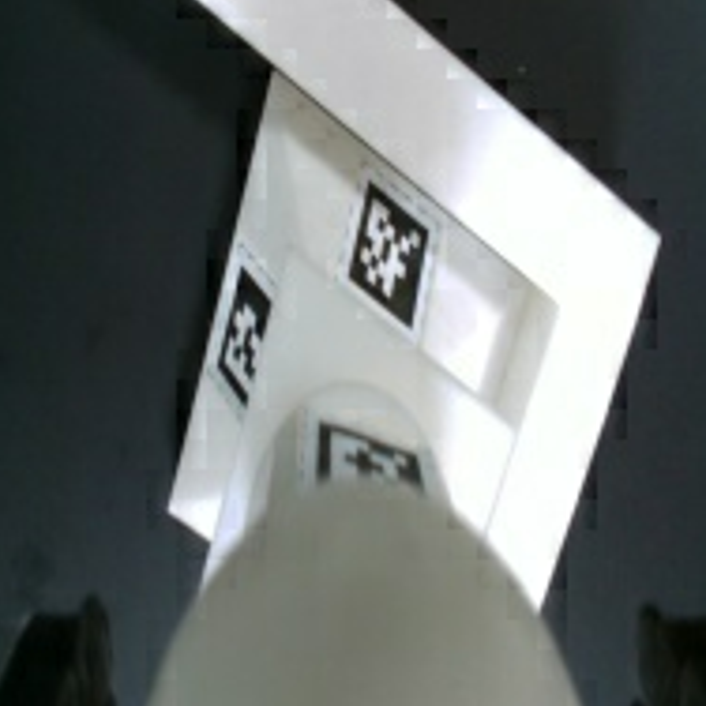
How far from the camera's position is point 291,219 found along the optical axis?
168 millimetres

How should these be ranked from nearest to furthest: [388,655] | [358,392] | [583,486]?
[388,655] < [358,392] < [583,486]

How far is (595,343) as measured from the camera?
166 mm

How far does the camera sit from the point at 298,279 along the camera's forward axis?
0.415 ft

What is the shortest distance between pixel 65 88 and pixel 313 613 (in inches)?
5.89

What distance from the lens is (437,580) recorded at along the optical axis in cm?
7.3

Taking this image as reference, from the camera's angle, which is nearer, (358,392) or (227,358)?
(358,392)

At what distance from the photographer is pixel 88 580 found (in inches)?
7.90

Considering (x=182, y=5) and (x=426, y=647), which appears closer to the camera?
(x=426, y=647)

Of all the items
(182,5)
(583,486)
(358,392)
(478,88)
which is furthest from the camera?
(583,486)

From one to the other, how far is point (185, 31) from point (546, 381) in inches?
4.71

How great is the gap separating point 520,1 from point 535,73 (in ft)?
0.042

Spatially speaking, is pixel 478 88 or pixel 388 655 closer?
pixel 388 655

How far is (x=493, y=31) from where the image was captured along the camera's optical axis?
0.180 metres

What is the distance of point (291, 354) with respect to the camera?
5.08 inches

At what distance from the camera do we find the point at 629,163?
0.187m

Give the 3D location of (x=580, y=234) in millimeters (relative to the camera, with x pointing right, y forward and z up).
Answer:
(61, 161, 18)

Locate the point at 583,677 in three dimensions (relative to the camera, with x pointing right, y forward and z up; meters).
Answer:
(0.081, 0.213, -0.064)

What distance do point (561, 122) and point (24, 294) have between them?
0.171m

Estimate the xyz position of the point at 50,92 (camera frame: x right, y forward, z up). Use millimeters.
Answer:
(-92, 177, 45)

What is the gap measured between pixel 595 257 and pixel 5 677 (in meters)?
0.146

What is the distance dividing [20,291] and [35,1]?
0.051m

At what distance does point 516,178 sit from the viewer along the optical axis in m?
0.158
